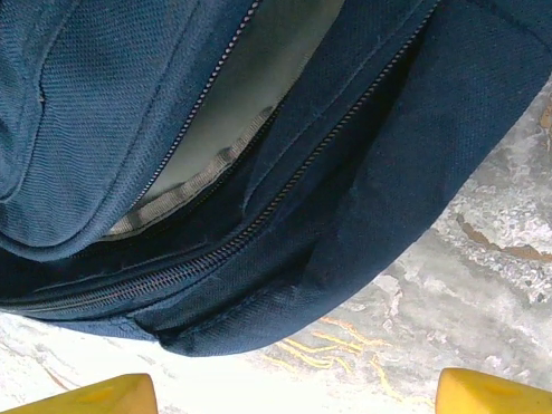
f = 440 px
In the comparison between the spot at (443, 266) and the bag @ (156, 94), the closer to the camera is the bag @ (156, 94).
The spot at (551, 346) has a depth from the camera of 157 millimetres.
The camera is separated from the spot at (163, 46) by 104 millimetres.
Looking at the spot at (336, 217) and the spot at (63, 342), the camera sits closer to the spot at (336, 217).
The estimated depth of the spot at (396, 157) from the camera is 130 millimetres.
The estimated depth of the spot at (335, 391) from the camera is 189 millimetres.
The spot at (335, 391) and the bag @ (156, 94) sit about 146 millimetres from each other.
